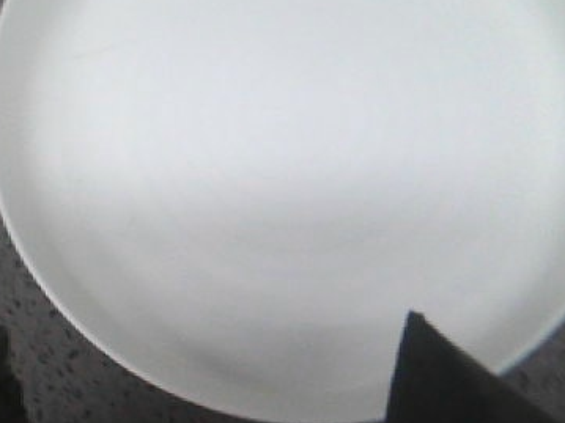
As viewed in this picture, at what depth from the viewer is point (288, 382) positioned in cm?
21.3

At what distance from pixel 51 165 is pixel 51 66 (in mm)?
33

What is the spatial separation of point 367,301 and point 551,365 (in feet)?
0.17

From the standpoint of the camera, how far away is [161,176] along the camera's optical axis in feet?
0.77

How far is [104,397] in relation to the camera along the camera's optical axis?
21.8 cm

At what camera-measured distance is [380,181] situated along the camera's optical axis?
235mm

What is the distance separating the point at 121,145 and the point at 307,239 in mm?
65

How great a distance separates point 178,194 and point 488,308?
0.314 feet

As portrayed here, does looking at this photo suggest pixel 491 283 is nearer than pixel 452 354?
No

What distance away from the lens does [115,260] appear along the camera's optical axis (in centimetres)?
22.5

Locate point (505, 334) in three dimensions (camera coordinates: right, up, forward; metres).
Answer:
(0.059, -0.033, 0.212)

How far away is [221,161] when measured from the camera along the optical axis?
23.8 centimetres

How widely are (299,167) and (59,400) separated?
0.324 feet

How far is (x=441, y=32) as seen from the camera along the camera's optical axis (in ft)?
0.82

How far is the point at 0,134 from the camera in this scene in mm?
220

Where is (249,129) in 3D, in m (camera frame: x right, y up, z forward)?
(-0.010, 0.026, 0.240)

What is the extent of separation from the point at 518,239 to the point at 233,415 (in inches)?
3.80

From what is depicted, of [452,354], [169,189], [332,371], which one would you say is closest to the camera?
[452,354]

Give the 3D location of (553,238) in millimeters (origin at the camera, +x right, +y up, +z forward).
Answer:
(77, -8, 231)

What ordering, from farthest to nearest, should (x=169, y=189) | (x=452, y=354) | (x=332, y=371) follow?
(x=169, y=189) > (x=332, y=371) > (x=452, y=354)

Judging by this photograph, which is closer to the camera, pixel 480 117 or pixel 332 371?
pixel 332 371

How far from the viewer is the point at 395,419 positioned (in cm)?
11.8

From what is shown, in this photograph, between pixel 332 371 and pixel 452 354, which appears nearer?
pixel 452 354
